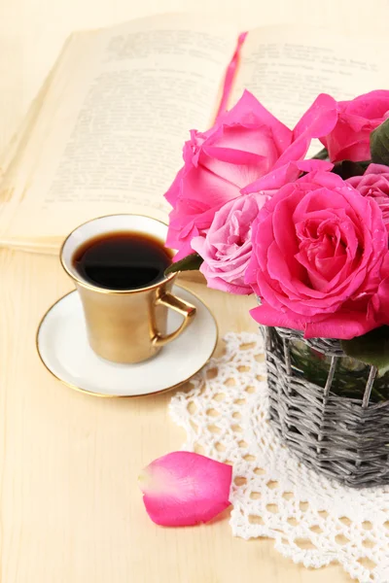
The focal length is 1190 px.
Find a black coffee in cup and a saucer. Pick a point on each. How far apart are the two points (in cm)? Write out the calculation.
Black coffee in cup: pixel (122, 260), depth ≈ 74.2 cm
Saucer: pixel (114, 375), depth ≈ 73.9 cm
Gap across the image ≈ 7.2 cm
Depth gap = 74.2 − 73.9 = 0.3 cm
Distance = √(gap across the image² + depth gap²) = √(7.2² + 0.3²) = 7.2 cm
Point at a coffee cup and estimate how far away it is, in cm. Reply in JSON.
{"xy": [124, 285], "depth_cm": 72.5}
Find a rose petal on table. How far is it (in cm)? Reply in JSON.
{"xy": [185, 489], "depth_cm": 66.8}
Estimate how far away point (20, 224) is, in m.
0.857
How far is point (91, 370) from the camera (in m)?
0.742
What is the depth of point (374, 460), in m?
0.667
